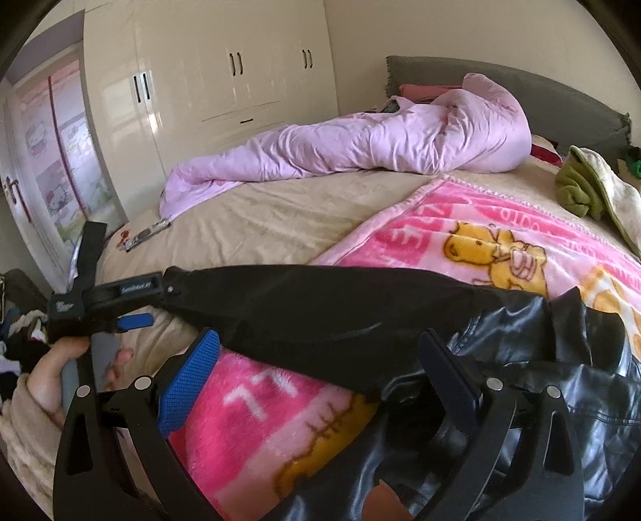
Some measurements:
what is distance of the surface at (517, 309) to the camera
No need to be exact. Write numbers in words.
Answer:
twenty-one centimetres
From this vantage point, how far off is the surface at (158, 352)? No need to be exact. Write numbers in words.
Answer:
twenty-six centimetres
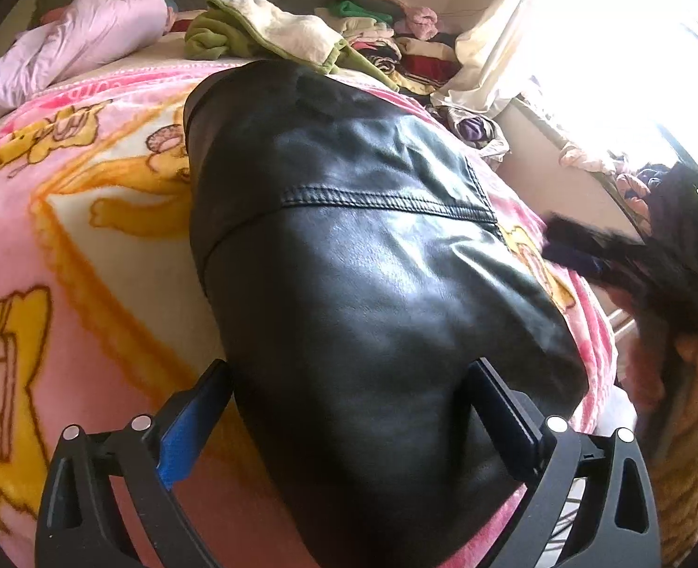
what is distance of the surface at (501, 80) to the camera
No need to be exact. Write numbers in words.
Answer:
one hundred twenty-four centimetres
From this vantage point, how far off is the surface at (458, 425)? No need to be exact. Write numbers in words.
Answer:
nine centimetres
